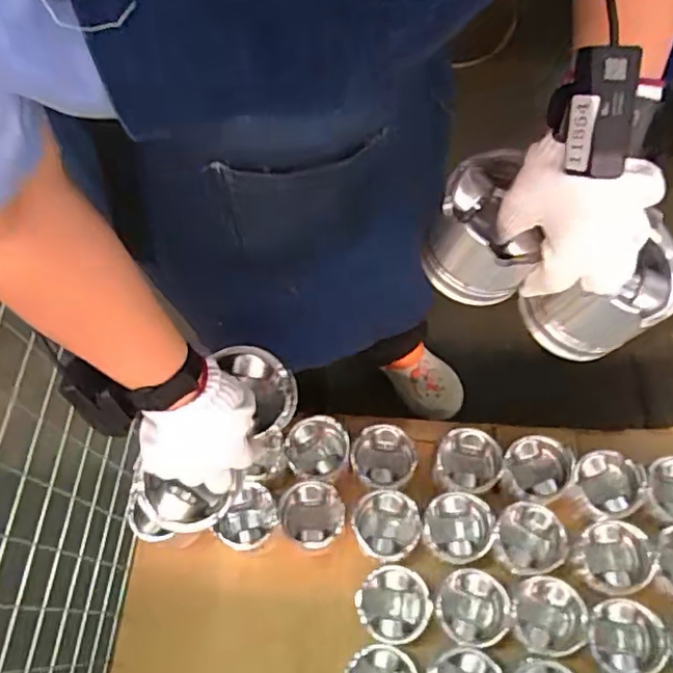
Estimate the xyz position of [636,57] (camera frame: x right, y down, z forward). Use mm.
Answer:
(163, -151, 339)

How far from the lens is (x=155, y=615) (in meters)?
0.899

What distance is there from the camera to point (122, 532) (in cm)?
87.5

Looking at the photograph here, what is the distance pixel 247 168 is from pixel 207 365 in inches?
6.27

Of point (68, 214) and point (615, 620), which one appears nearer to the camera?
point (68, 214)

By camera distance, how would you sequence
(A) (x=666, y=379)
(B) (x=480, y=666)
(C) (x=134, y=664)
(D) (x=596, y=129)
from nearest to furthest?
(D) (x=596, y=129)
(B) (x=480, y=666)
(C) (x=134, y=664)
(A) (x=666, y=379)

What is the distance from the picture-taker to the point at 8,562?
0.616 meters

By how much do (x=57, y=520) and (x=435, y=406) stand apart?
25.62 inches

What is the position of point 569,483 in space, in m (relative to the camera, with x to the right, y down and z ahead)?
(0.315, 0.199, 0.845)

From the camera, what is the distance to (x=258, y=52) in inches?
9.18

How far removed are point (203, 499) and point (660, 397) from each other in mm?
991

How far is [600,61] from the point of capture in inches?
13.32

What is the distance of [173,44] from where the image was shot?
22.6cm

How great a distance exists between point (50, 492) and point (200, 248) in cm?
34.4

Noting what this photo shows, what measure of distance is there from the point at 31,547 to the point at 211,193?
435mm

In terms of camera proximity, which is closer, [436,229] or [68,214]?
[68,214]

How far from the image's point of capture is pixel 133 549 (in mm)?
904

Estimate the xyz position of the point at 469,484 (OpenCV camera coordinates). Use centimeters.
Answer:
(18.6, 20.6, 87.0)

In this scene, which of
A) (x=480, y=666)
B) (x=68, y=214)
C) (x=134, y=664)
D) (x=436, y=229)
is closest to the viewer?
(x=68, y=214)

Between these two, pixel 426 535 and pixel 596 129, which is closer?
pixel 596 129

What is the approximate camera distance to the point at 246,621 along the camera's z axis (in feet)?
2.971

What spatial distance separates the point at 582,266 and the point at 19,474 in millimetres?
554

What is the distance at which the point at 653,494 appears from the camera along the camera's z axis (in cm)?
83.5
